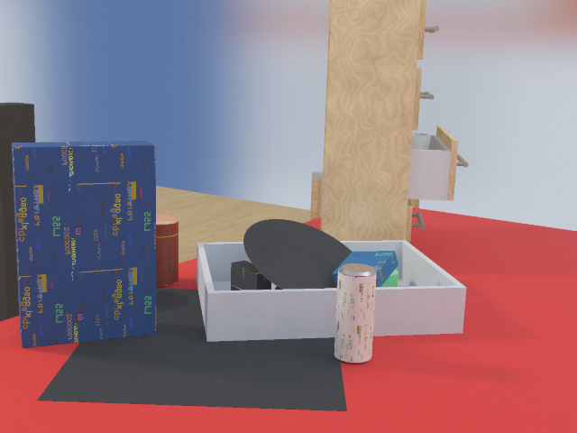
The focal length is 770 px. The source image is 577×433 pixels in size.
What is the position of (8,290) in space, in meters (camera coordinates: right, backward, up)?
(-1.190, -3.263, -0.316)

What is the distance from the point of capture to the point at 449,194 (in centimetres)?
150.4

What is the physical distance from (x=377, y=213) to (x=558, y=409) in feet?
2.047

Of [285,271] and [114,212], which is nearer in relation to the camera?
[114,212]

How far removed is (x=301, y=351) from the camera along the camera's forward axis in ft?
3.651

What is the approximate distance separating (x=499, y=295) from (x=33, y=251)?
2.685 feet

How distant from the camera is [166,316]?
4.068 feet

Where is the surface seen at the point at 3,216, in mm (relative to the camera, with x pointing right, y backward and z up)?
(-1184, -3187, 2)

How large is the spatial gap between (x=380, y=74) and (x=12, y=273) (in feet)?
7.613

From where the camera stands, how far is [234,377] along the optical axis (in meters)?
1.017

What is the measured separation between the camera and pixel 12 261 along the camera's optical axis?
325.8 centimetres

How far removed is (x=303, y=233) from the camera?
4.468ft

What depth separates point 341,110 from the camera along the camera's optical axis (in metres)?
1.471

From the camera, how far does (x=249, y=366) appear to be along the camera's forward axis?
1.053 meters

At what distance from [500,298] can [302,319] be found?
43.2cm

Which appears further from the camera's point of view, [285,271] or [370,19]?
[370,19]

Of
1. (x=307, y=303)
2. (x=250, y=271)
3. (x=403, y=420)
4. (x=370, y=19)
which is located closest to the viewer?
(x=403, y=420)
